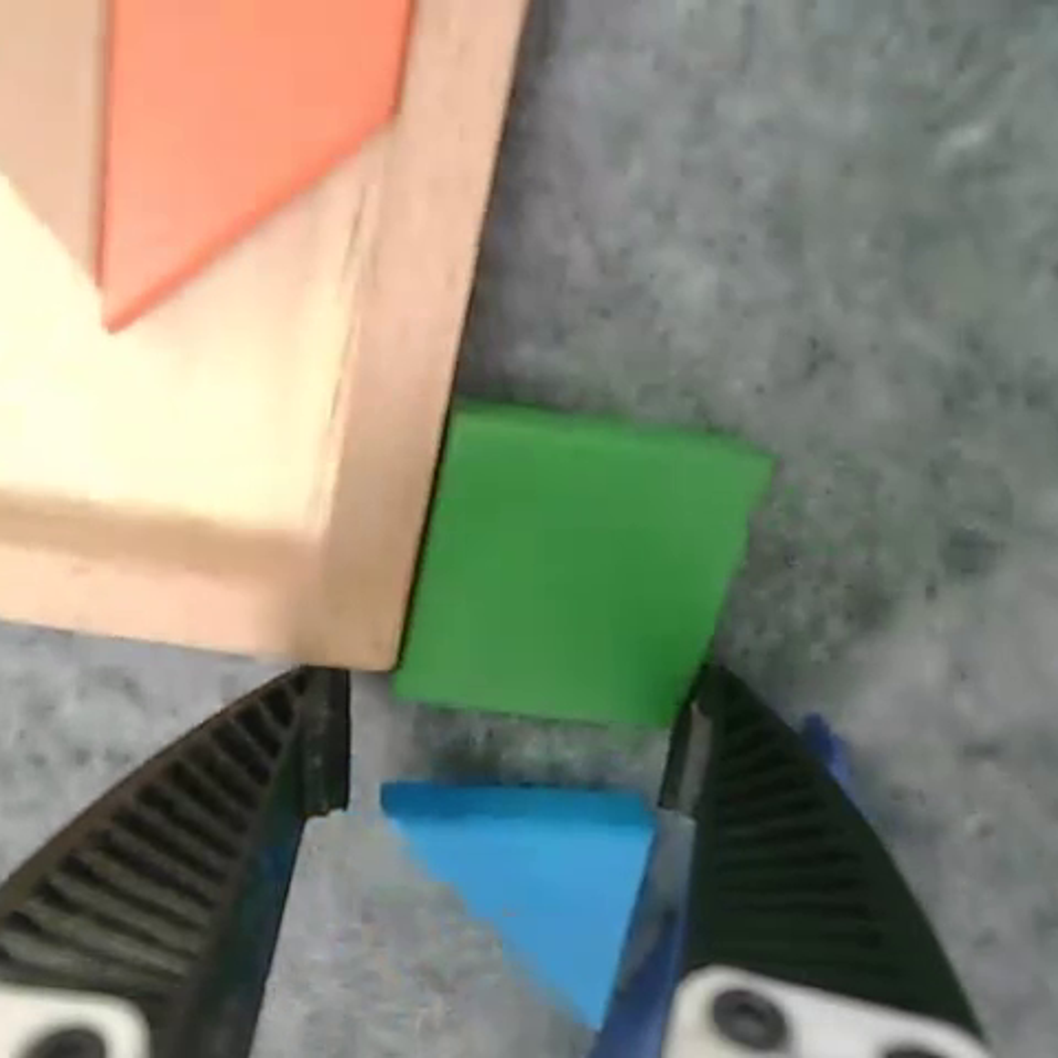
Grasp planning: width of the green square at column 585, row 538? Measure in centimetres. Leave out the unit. 3.6
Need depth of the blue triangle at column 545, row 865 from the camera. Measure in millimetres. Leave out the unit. 131
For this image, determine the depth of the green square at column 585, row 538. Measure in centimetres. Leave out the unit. 11.5
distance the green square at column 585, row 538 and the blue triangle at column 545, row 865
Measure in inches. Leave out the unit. 1.8
